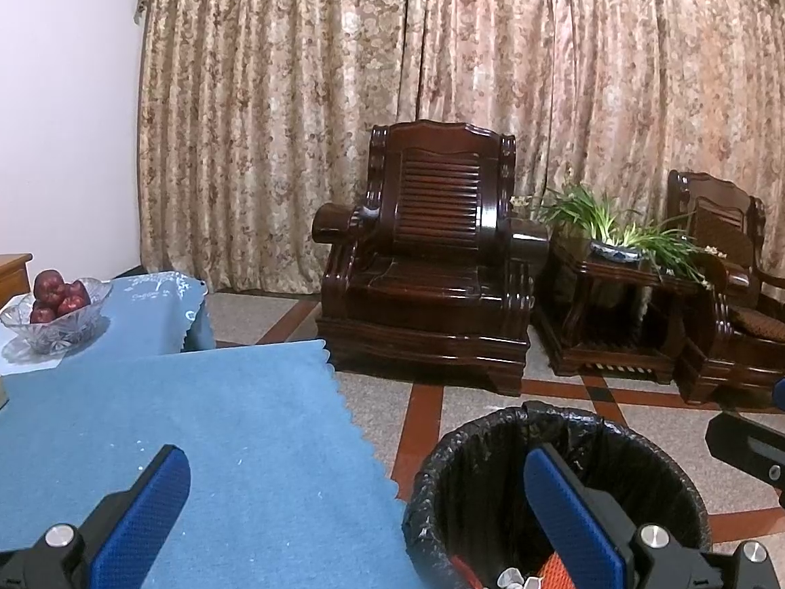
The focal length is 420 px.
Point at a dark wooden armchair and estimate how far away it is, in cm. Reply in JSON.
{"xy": [430, 252], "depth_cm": 192.0}
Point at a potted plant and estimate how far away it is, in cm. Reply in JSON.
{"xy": [613, 231], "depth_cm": 150.2}
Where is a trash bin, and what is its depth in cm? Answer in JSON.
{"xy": [491, 469], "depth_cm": 48.4}
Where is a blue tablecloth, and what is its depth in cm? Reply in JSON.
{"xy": [220, 469], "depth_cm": 44.1}
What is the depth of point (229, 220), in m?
2.36
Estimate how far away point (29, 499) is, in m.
0.35
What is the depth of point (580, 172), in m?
1.78
